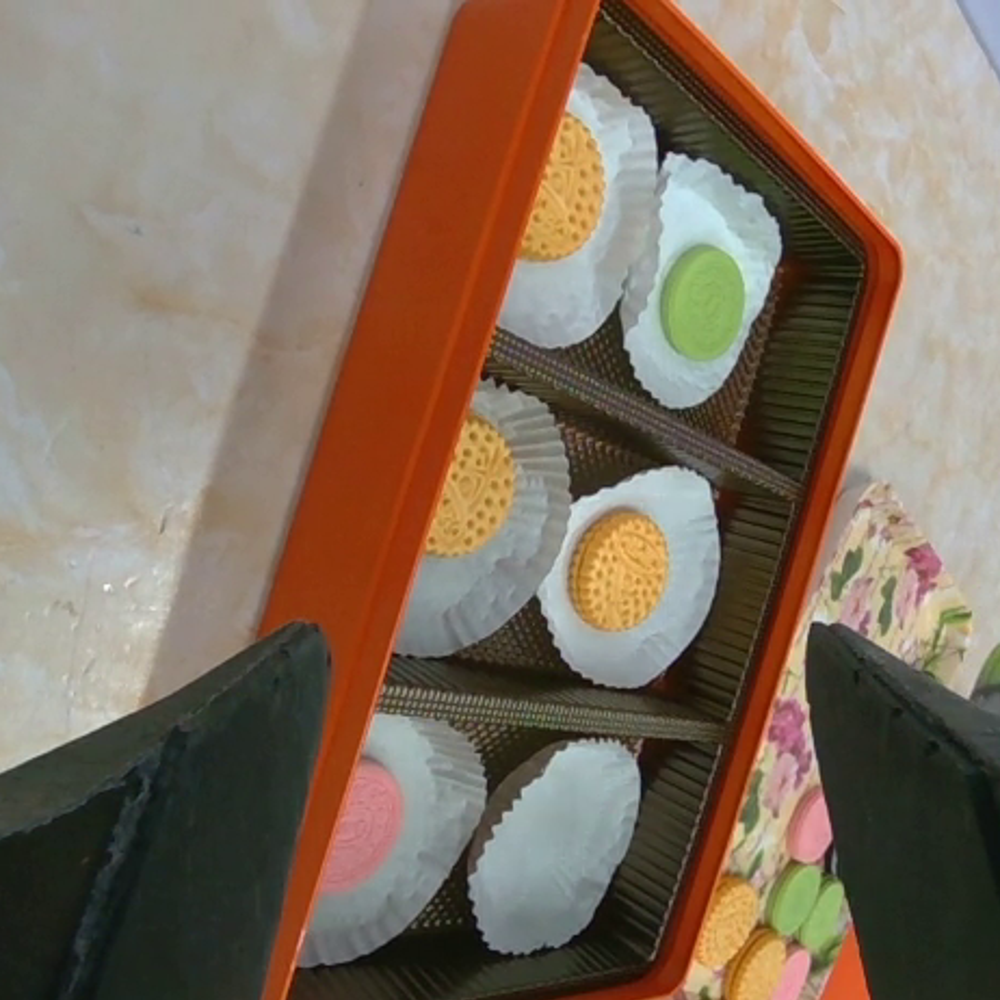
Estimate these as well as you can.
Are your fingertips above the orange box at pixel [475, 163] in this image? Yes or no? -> No.
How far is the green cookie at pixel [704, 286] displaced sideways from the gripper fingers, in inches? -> Close to 2.2 in to the right.
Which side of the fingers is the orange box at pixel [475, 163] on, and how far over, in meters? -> Roughly 0.025 m to the left for the orange box at pixel [475, 163].
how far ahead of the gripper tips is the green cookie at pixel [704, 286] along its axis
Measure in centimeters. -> Close to 22.9 cm.
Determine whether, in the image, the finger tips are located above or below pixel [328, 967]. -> The finger tips appear above pixel [328, 967] in the image.
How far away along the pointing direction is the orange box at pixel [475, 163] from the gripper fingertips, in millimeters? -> 160 mm ahead.
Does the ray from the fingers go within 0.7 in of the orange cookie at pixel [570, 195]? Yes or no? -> No.
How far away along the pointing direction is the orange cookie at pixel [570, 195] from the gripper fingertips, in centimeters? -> Around 20.1 cm to go.
